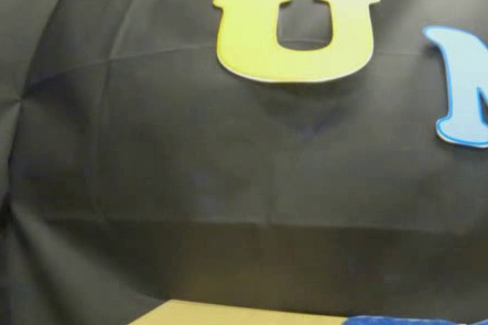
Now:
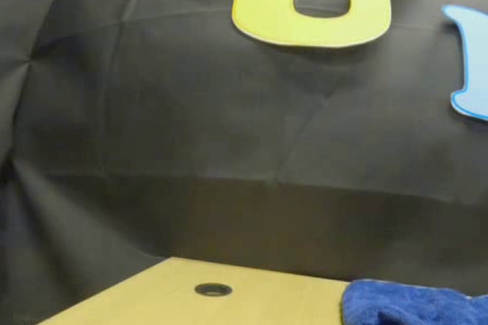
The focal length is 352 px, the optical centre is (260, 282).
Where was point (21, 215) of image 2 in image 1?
[22, 259]
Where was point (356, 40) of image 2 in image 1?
[340, 72]
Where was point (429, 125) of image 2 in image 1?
[416, 155]
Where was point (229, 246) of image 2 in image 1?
[227, 288]
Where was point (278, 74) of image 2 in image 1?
[265, 111]
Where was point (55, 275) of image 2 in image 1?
[58, 321]
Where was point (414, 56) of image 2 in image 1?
[399, 84]
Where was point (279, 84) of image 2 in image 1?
[266, 123]
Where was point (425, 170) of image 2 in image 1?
[415, 201]
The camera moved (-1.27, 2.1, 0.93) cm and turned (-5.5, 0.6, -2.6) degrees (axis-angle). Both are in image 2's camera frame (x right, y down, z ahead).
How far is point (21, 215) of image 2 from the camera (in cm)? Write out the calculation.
In image 1: (22, 259)
Lens distortion: too large to triangulate
Depth ≈ 67.0 cm
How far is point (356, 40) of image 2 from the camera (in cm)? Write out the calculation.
In image 1: (340, 72)
Lens distortion: too large to triangulate
Depth ≈ 47.3 cm
